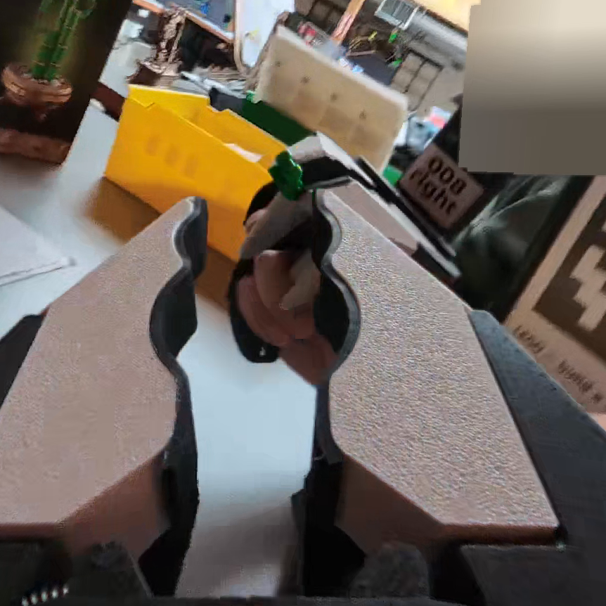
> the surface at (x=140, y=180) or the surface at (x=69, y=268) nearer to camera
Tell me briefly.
The closer one is the surface at (x=69, y=268).
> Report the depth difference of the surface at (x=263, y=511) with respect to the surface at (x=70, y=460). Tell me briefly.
Looks like 24.7cm.
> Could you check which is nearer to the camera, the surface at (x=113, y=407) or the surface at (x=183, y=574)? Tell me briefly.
Should be the surface at (x=113, y=407).
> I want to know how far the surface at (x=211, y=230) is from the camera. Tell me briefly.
About 57.8cm.
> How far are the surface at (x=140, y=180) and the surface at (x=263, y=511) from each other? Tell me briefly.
~38.8cm
